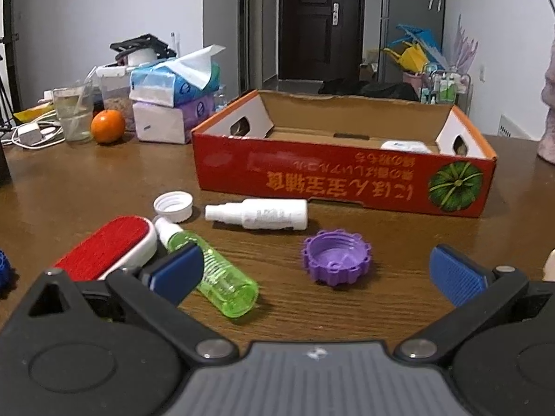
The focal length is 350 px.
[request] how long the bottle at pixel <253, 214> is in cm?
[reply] Looks like 9.7 cm.
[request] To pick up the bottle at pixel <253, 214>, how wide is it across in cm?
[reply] Looks like 2.8 cm.
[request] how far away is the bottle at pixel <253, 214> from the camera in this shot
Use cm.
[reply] It's roughly 30.9 cm from the lens.
